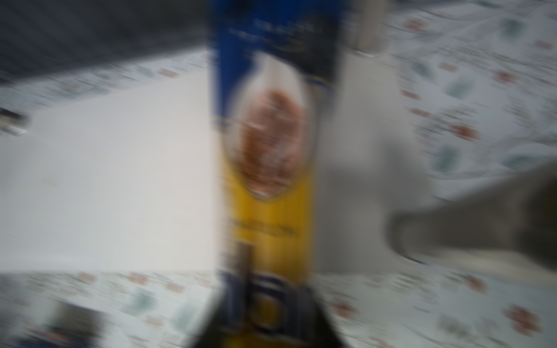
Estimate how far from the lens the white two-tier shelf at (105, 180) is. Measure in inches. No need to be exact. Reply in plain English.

About 8 inches.

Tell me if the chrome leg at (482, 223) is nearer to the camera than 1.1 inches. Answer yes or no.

No

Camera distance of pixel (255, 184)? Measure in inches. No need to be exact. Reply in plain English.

Somewhere near 3 inches.

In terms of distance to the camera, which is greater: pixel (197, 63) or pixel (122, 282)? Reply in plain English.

Pixel (197, 63) is deeper.

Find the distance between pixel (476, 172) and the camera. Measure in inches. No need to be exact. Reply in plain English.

Looks like 7 inches.

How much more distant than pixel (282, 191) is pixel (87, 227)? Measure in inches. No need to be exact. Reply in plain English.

By about 5 inches.

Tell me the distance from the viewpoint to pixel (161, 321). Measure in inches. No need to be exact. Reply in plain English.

Approximately 8 inches.

